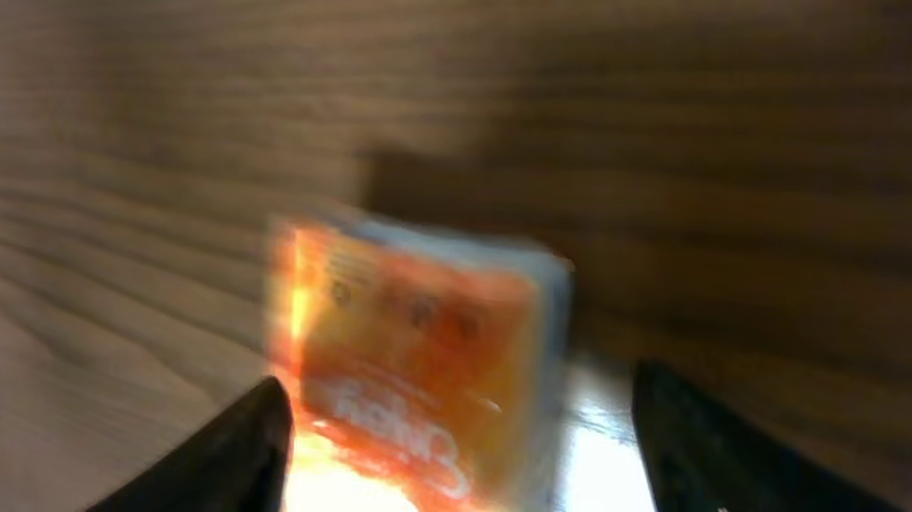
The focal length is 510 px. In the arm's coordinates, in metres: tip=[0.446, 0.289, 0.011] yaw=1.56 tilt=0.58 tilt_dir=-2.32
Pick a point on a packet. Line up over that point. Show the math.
Packet: pixel (422, 356)
Where the gripper would land: (446, 413)
Error right in the picture ≈ 0.000 m
Error up in the picture ≈ 0.013 m
Picture right, in the arm's axes = (cos(yaw), sin(yaw)) = (cos(1.56), sin(1.56)) = (0.011, 1.000)
Picture up, in the arm's axes = (-sin(yaw), cos(yaw)) = (-1.000, 0.011)
Move = error right × picture right + error up × picture up = 0.000 × (0.011, 1.000) + 0.013 × (-1.000, 0.011) = (-0.013, 0.000) m
Goal = tip + move = (0.446, 0.289) + (-0.013, 0.000) = (0.433, 0.289) m
Length of the move = √((-0.013)² + 0.000²) = 0.013 m
Lined up before moving (within 0.02 m)? 0.013 < 0.02, so yes
